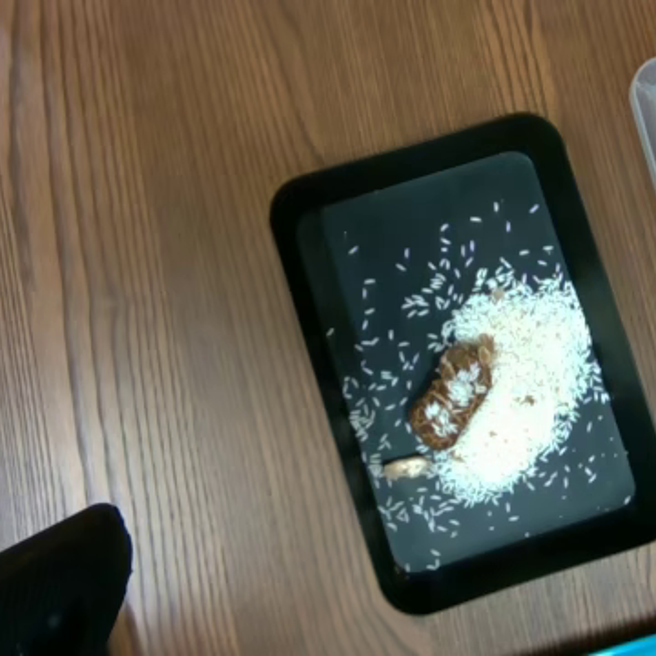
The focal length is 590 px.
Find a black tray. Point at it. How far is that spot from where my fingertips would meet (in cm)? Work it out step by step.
Where the fingertips would meet: at (408, 540), depth ≈ 9.5 cm
Black tray: at (491, 174), depth ≈ 39.8 cm
Ahead = object depth − fingertip depth = 39.8 − 9.5 = 30.3 cm
Right of the fingertips ≈ 5.2 cm
Down from the fingertips ≈ -13.9 cm
Straight-line distance = √(ahead² + right² + down²) = √(30.3² + 5.2² + (-13.9)²) = 33.7 cm
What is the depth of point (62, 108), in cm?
39.6
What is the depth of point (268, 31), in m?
0.403
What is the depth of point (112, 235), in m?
0.393
